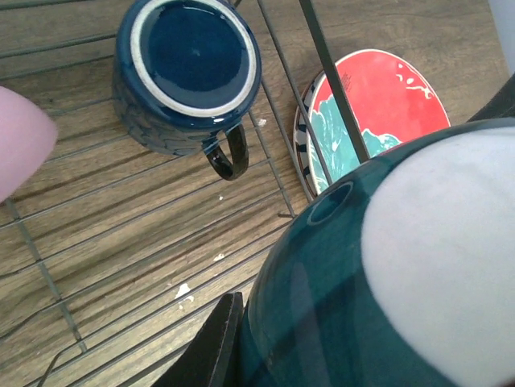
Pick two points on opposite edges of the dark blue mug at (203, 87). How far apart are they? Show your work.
Physical size: about 8.2 cm
Opposite edges: (113, 79), (257, 93)
Size in pixels = sqrt((257 - 113)^2 + (93 - 79)^2) = 145 px
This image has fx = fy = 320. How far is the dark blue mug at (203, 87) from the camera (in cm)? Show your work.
Distance = focal length * physical size / size in pixels = 320 * 8.2 / 145 = 18.1 cm
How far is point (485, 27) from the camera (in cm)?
49.8
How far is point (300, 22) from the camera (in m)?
0.340
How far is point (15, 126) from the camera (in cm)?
12.3
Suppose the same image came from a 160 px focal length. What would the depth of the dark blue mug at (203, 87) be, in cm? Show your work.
Distance = focal length * physical size / size in pixels = 160 * 8.2 / 145 = 9.0 cm
